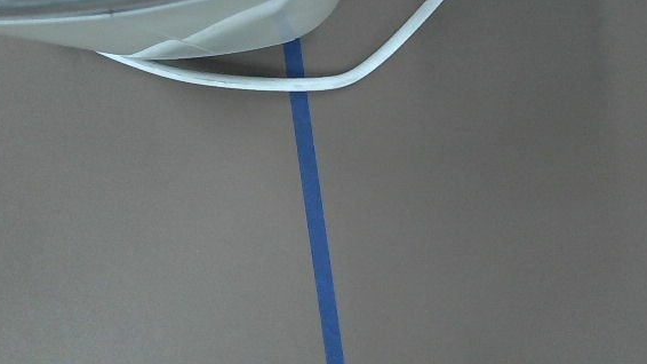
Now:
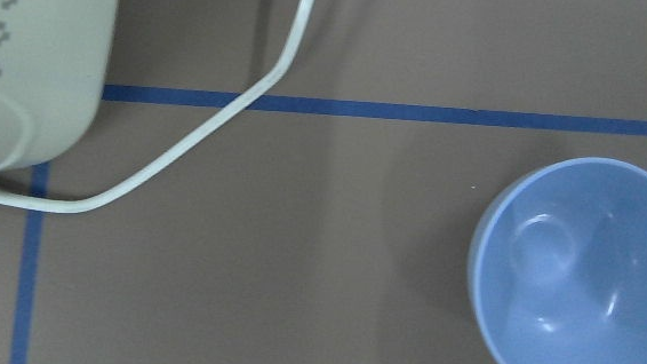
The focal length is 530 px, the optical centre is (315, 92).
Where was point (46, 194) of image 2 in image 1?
[305, 73]
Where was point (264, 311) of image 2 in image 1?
[558, 155]
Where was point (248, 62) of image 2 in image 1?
out of view
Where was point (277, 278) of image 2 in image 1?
[565, 117]
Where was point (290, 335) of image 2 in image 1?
[591, 175]
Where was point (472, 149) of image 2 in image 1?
out of view
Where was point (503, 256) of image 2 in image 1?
out of view
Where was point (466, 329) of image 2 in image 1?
out of view
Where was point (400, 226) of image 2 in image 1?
out of view
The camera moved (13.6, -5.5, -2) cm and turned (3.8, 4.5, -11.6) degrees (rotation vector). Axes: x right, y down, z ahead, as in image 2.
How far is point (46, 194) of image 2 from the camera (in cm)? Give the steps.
Match in image 1: (305, 73)
Lens distortion: small
Corrected for the turn = (305, 73) rotated by (-3.8, -4.5, 11.6) degrees = (264, 102)
Disparity in x = 264 - 46 = 218 px
Pixels from centre = 264 - 315 = -51 px
Depth = (focal length · move right - pixels from centre · move ahead) / disparity = (530 · 13.6 - (-51) · (-2)) / 218 = (7208 - 102) / 218 = 7106 / 218 = 32.6 cm
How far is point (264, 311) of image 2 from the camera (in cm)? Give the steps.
Match in image 1: (558, 155)
Lens distortion: small
Corrected for the turn = (558, 155) rotated by (-3.8, -4.5, 11.6) degrees = (492, 231)
Disparity in x = 492 - 264 = 228 px
Pixels from centre = 492 - 315 = 177 px
Depth = (focal length · move right - pixels from centre · move ahead) / disparity = (530 · 13.6 - 177 · (-2)) / 228 = (7208 - (-354)) / 228 = 7562 / 228 = 33.2 cm
